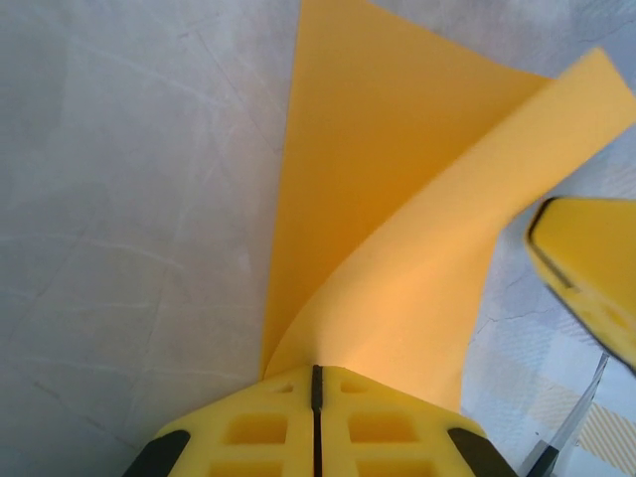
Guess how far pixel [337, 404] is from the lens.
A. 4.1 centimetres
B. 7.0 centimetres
B
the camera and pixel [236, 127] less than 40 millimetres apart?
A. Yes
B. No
B
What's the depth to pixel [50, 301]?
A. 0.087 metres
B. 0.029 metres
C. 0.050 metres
C
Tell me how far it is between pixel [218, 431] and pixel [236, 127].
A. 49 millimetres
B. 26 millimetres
A
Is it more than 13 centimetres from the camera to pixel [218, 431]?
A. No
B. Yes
A
